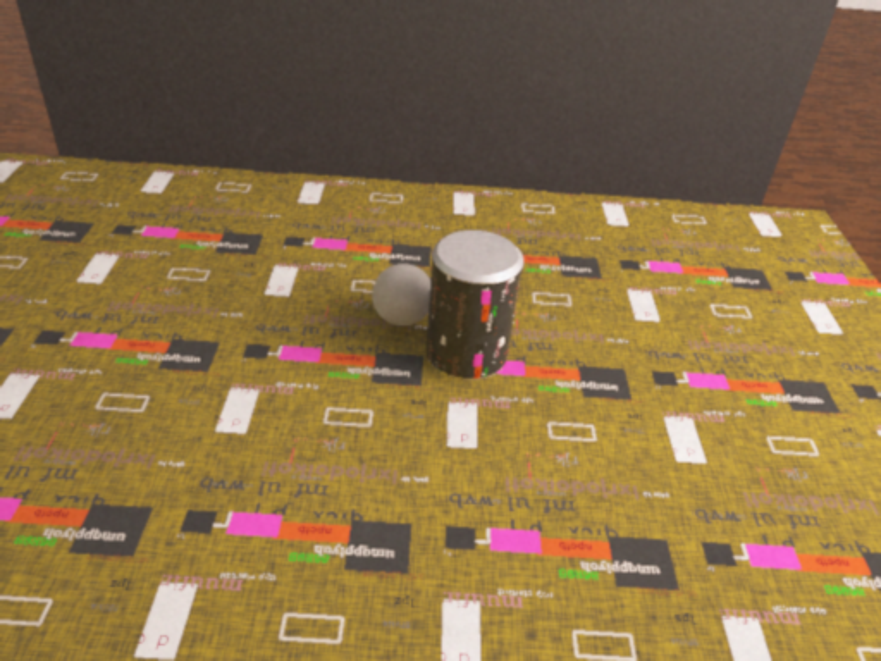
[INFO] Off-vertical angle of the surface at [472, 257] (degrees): 90 deg
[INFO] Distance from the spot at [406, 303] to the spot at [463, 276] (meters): 0.098 meters
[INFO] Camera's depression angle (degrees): 39 deg
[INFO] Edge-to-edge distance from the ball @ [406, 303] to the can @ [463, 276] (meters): 0.011 meters
